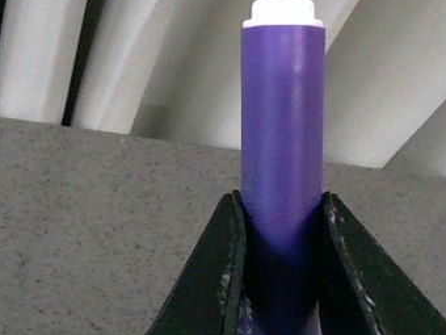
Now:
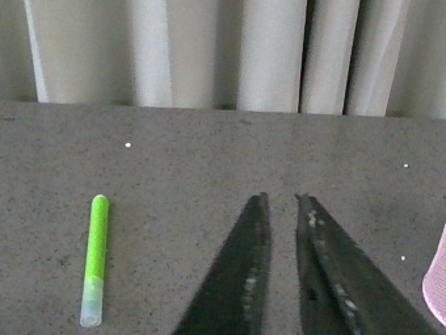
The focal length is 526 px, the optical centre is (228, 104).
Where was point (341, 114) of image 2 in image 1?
[59, 124]
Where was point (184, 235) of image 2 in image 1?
out of view
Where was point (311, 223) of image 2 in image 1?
on the gripper
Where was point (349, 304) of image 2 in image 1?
on the gripper
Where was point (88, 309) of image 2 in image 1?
out of view
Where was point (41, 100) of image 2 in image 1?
out of view
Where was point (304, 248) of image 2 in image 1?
on the gripper
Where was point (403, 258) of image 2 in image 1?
out of view
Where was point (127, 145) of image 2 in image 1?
out of view
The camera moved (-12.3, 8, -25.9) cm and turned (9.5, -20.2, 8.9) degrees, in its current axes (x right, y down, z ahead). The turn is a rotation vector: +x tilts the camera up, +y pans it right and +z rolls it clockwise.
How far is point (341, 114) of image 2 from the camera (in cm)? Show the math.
In image 1: (59, 124)
Lens distortion: small
Without the rotation = (59, 124) rotated by (-9.5, 20.2, -8.9) degrees = (260, 222)
Shift in y = 222 - 114 = 108 px
Pixels from centre = 222 - 104 = 118 px
Depth = (focal length * move down - pixels from centre * move ahead) / shift = (526 * 8 - 118 * (-25.9)) / 108 = (4208 - (-3056.2)) / 108 = 7264.2 / 108 = 67.3 cm
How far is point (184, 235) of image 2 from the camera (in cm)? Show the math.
In image 1: out of view, so can't triangulate
Depth by eye ~ 47.1 cm
